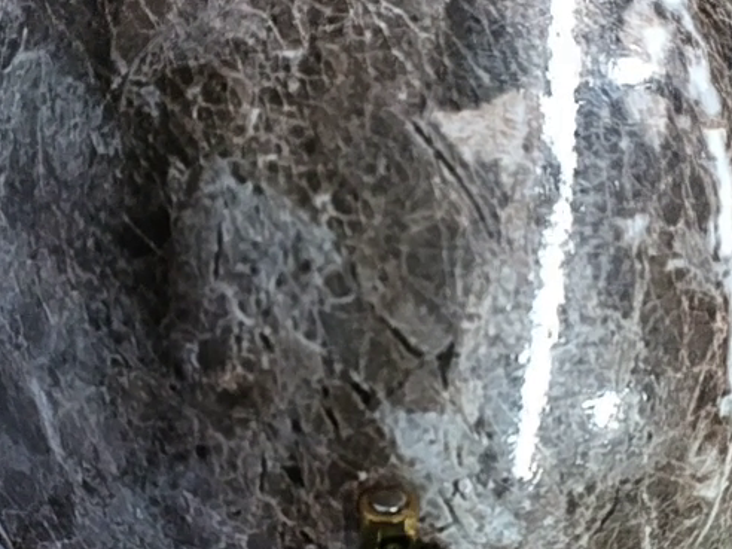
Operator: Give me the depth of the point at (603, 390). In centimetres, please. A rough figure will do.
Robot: 8 cm.
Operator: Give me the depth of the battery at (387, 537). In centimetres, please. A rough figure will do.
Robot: 8 cm.
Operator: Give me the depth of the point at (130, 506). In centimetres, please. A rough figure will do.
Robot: 9 cm.
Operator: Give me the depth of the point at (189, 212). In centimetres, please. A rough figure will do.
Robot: 8 cm.
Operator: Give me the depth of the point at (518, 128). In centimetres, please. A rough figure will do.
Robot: 8 cm.
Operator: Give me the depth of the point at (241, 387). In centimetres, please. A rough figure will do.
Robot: 8 cm.
